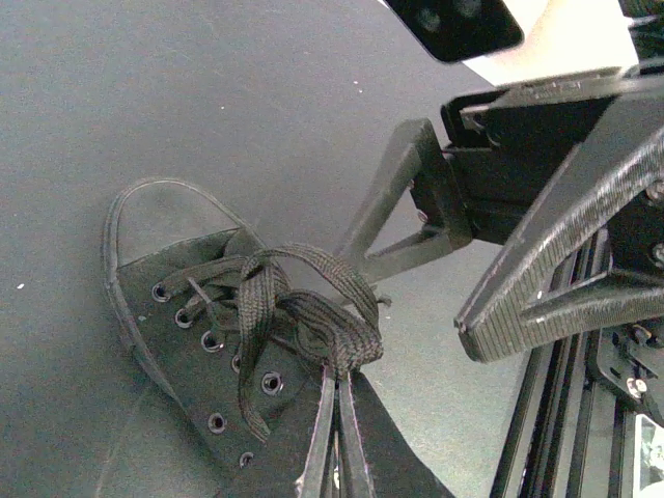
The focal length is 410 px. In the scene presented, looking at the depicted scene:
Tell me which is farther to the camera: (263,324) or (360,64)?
(360,64)

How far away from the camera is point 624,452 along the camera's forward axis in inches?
11.31

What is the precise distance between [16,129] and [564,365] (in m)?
0.42

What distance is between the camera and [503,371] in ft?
0.96

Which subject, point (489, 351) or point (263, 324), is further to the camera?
point (263, 324)

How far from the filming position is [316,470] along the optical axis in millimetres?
57

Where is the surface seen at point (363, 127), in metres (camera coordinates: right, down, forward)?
(0.029, -0.120, 0.390)

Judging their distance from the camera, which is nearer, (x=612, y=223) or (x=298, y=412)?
(x=298, y=412)

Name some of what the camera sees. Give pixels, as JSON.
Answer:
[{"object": "black lace", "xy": [310, 310]}]

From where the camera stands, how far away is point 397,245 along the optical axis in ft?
0.59

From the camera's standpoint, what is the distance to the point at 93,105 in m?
0.28

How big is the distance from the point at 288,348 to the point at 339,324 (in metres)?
0.07

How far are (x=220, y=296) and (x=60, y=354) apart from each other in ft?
0.27

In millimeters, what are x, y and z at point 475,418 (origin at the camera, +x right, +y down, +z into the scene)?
(92, 107, 261)

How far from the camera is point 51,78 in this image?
28.1 centimetres

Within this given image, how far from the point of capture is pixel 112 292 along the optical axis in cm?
18.7

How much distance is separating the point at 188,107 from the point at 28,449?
24.5 centimetres

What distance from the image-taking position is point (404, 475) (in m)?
0.05
